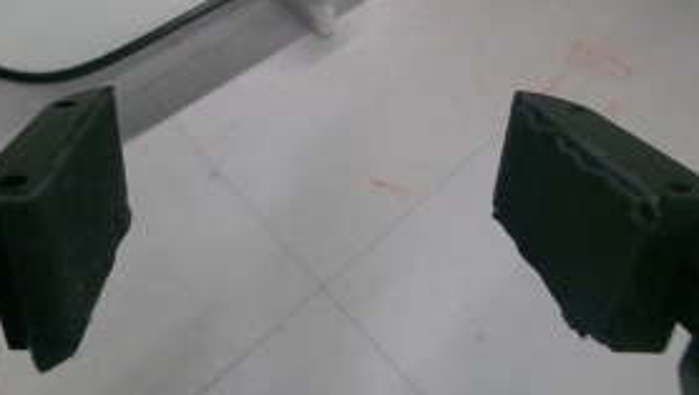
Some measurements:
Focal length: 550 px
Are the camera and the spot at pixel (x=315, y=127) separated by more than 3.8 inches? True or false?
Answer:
True.
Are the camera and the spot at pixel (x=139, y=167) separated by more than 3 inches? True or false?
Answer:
True.
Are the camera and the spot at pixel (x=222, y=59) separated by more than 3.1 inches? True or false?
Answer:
True.
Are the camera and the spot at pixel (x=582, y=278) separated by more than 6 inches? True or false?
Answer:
False.
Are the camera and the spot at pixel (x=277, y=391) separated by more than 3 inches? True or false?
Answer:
True.
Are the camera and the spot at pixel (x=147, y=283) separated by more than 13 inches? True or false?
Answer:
False.
